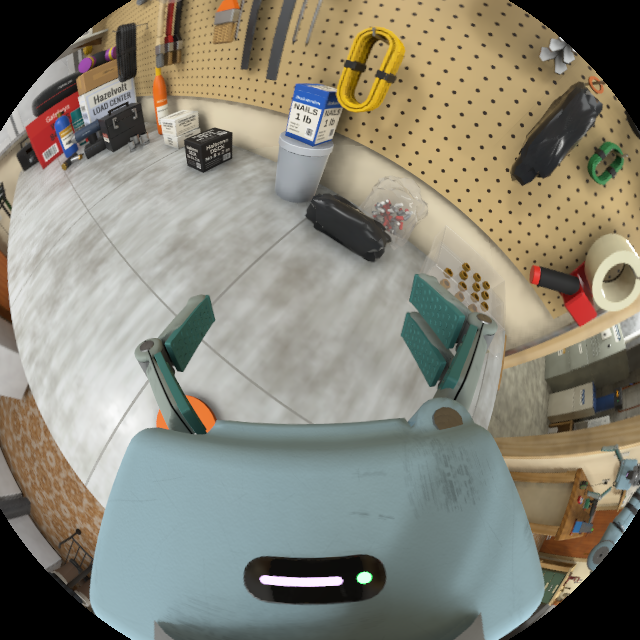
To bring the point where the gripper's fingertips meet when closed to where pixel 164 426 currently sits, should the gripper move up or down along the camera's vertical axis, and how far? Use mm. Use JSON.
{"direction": "down", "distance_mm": 134}

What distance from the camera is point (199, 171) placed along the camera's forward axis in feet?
1.240

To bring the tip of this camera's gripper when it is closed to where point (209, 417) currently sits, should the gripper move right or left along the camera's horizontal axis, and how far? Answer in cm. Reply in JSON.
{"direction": "left", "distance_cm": 12.2}

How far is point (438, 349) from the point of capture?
10.3 cm

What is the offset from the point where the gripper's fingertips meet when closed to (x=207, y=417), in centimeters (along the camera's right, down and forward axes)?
(-12.4, 12.1, 8.9)

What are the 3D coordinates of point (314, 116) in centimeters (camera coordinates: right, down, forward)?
(-0.8, -30.2, 23.5)

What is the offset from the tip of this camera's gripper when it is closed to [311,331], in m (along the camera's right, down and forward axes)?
(-0.006, 0.024, 0.173)

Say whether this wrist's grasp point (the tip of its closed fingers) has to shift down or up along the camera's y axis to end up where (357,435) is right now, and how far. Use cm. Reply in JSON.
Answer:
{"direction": "down", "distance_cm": 3.2}

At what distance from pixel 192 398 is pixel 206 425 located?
0.117ft

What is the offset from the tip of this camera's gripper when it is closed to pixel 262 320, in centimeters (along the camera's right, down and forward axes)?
(-7.1, 0.9, 16.2)

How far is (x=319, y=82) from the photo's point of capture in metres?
0.226

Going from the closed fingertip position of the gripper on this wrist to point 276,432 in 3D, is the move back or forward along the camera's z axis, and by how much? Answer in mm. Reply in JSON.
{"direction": "back", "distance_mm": 88}

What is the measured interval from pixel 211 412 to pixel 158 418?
0.071 metres

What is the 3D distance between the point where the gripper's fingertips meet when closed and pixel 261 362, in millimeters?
168

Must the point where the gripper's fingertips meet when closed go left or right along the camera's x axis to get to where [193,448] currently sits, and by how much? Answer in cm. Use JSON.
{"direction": "left", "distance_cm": 1.7}

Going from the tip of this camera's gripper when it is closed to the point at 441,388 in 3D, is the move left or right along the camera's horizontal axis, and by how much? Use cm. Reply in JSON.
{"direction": "right", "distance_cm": 4.1}

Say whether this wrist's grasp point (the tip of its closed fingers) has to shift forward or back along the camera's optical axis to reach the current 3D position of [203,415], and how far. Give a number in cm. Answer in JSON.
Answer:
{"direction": "forward", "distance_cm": 8.9}

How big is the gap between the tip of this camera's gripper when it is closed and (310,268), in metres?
0.223

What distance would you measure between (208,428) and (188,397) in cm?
4.3

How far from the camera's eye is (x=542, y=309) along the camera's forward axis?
1.029 feet
